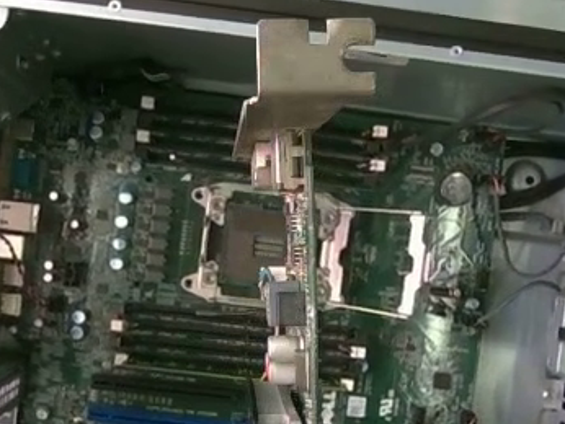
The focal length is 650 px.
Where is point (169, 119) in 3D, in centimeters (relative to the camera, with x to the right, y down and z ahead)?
(-7.1, -5.7, 40.1)

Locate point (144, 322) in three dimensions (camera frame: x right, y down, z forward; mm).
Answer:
(-86, 69, 392)

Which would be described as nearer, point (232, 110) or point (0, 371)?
point (0, 371)

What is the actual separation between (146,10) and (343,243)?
0.632ft

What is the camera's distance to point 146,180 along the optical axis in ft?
1.315

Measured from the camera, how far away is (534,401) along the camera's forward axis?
427 mm

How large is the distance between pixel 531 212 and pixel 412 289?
125 mm

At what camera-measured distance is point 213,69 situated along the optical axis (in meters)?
0.369

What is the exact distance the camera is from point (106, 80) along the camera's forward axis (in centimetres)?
40.1

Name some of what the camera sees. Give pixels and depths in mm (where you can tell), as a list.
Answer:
- gpu [293, 271]
- CPU socket [257, 247]: 403 mm

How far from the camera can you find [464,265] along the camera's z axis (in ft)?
1.351

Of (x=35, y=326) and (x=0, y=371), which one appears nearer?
(x=0, y=371)

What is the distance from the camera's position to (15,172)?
0.388m

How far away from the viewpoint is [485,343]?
42.0 centimetres

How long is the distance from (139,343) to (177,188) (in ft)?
0.326

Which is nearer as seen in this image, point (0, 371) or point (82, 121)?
point (0, 371)

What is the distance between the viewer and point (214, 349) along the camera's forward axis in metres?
0.397

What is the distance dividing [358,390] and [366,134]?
0.531 ft
